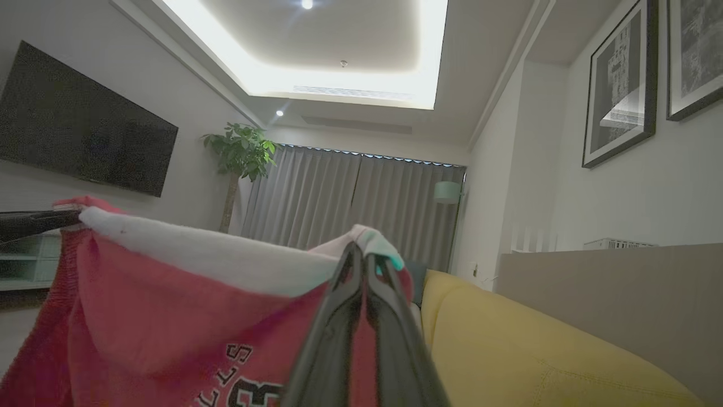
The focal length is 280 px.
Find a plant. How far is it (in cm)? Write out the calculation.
Position in the image: (244, 150)
Opposite edges: (232, 173), (244, 126)
Span in the image = √((244 − 232)² + (173 − 126)²) = 49 px
Real span ≈ 58.8 cm
Distance = focal length × real span / span in the image = 280 × 58.8 / 49 = 336.0 cm
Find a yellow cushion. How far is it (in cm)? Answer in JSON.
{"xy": [515, 359], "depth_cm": 47.8}
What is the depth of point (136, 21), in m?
2.194
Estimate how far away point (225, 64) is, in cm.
287.5
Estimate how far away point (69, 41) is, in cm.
180.8
